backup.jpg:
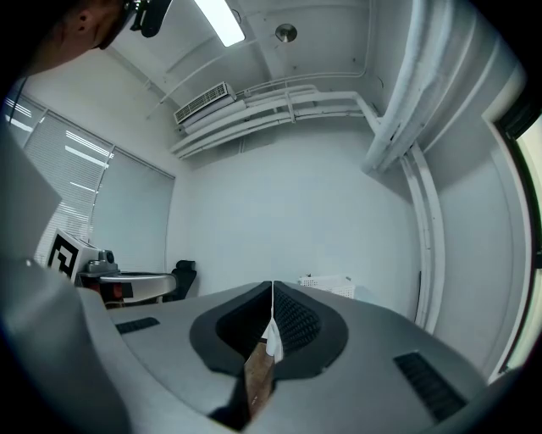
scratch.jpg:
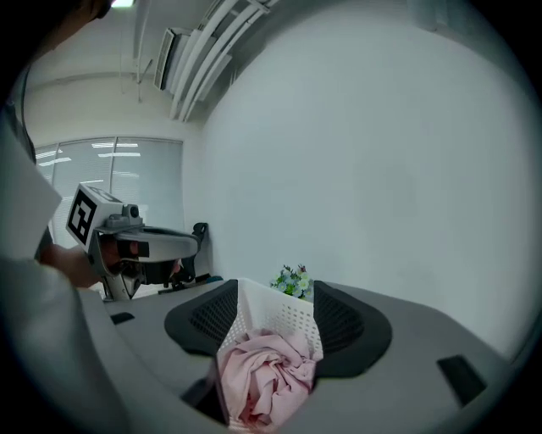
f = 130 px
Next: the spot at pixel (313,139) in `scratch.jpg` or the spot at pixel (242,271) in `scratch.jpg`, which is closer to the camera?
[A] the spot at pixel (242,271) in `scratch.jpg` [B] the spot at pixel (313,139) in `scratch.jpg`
B
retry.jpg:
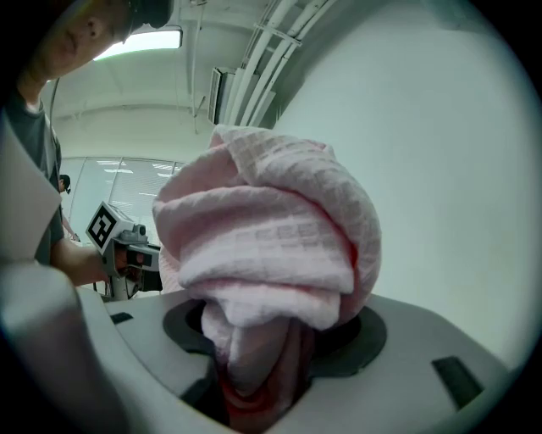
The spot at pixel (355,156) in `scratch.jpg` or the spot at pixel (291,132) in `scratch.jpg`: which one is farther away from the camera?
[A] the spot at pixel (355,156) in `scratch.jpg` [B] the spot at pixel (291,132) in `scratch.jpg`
B
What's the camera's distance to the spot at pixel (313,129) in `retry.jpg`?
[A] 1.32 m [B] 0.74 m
B
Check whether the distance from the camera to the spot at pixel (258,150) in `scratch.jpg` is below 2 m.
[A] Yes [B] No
A
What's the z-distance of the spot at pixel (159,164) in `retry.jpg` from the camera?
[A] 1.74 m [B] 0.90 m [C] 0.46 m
A
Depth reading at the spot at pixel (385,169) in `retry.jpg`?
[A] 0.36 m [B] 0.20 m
A
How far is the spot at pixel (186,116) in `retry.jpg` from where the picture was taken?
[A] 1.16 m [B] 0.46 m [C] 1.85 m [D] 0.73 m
C
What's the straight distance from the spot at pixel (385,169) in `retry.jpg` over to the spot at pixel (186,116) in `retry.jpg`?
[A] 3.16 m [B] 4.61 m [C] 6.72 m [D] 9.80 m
A
